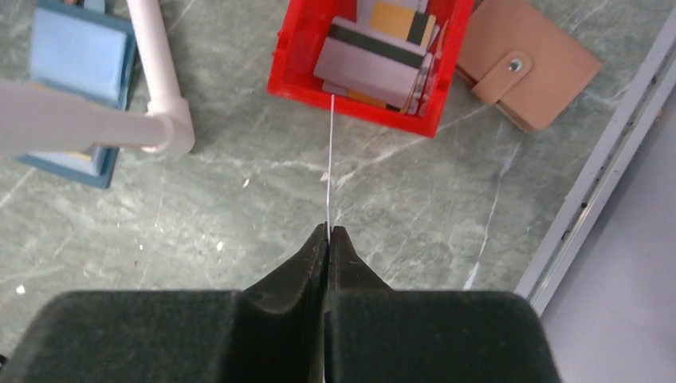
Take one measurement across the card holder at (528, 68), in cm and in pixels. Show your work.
Real size ≈ 8.1 cm
Edge pixels: (486, 103), (551, 22)
Size in pixels = √((551 − 486)² + (103 − 22)²) = 104 px
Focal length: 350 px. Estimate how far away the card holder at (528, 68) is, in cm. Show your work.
Depth = focal length × real size ÷ size in pixels = 350 × 8.1 ÷ 104 = 27.3 cm
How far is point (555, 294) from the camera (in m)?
0.322
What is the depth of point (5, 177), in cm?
34.6
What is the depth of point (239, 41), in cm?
31.7
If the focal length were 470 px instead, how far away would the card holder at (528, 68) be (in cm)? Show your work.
Depth = focal length × real size ÷ size in pixels = 470 × 8.1 ÷ 104 = 36.6 cm
